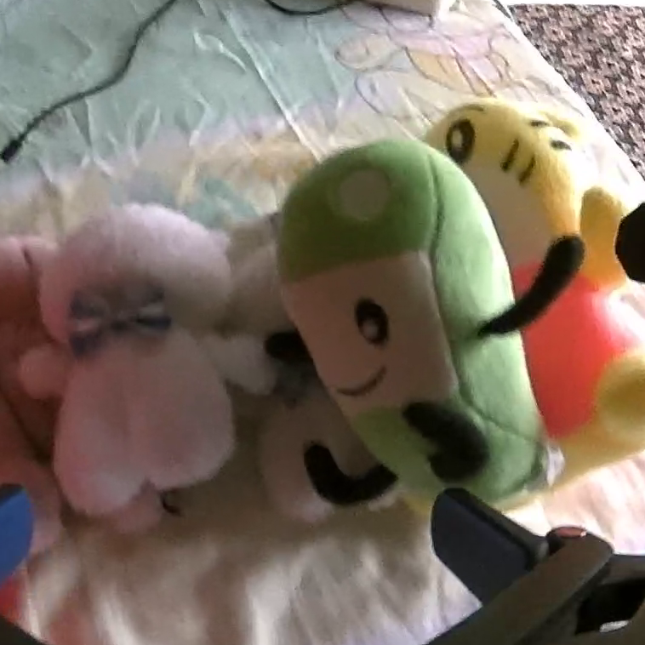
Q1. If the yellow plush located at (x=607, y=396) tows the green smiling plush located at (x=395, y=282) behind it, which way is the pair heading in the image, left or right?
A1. right

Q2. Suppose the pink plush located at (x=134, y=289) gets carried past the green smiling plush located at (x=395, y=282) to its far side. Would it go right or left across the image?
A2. right

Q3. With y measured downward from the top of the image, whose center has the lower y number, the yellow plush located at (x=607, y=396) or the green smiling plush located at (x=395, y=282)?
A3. the green smiling plush

